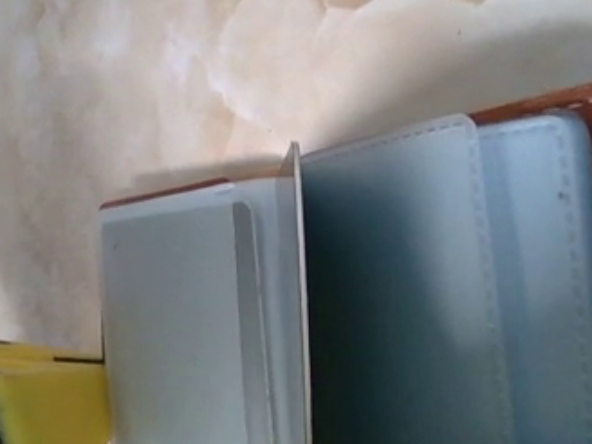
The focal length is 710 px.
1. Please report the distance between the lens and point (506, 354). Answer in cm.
9.8 centimeters
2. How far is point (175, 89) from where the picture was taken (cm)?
17.2 centimeters
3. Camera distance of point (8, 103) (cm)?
25.3 centimeters
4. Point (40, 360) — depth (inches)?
7.2 inches
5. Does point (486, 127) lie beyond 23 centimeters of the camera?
no
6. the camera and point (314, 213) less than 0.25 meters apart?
yes
